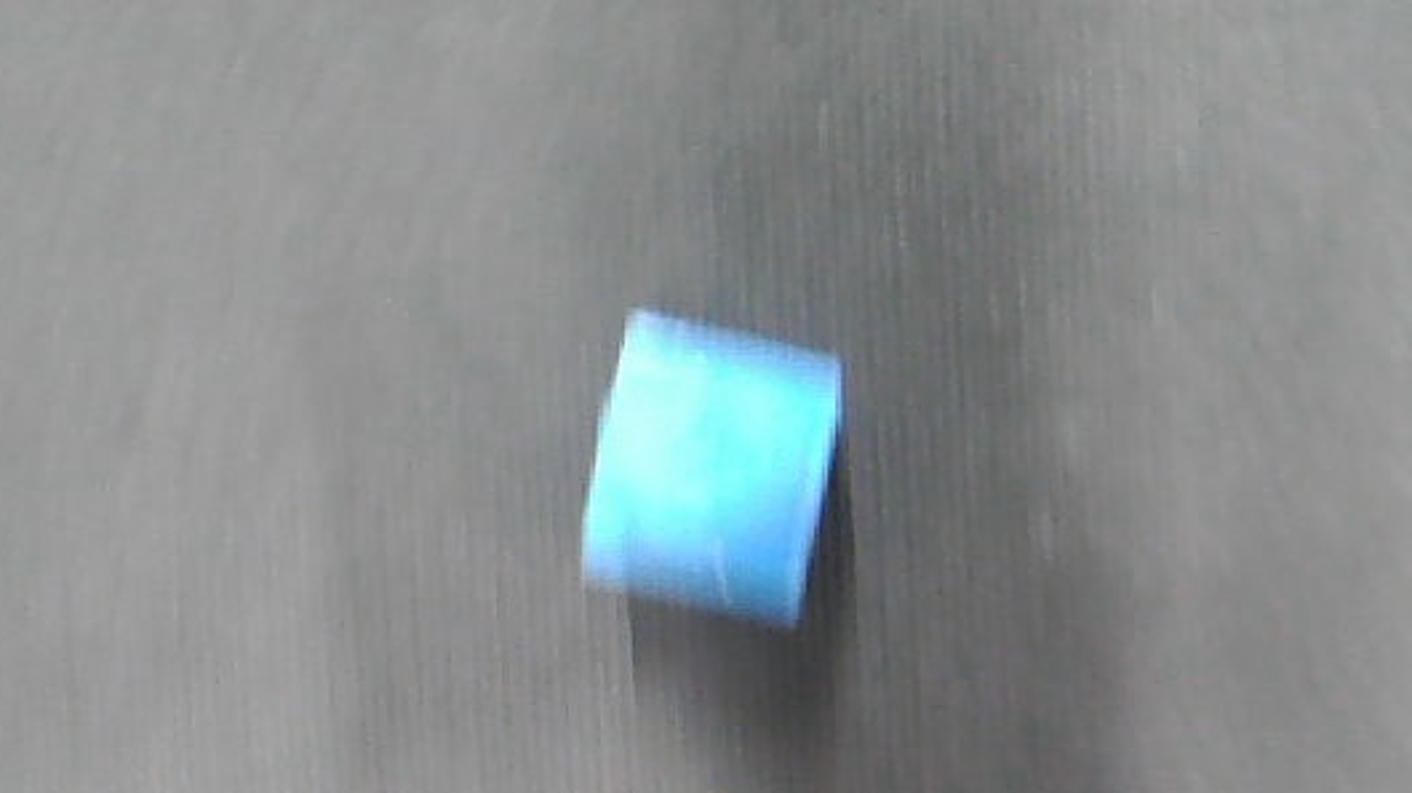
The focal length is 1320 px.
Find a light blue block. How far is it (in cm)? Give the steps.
Position in the image: (719, 431)
Edge pixels: (598, 443), (822, 492)
Size in the image = √((822 − 598)² + (492 − 443)²) = 229 px
True size ≈ 3.4 cm
Distance from the camera = focal length × true size / size in the image = 1320 × 3.4 / 229 = 19.6 cm
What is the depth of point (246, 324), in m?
0.215
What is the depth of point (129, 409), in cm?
21.6
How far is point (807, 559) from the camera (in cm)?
21.3
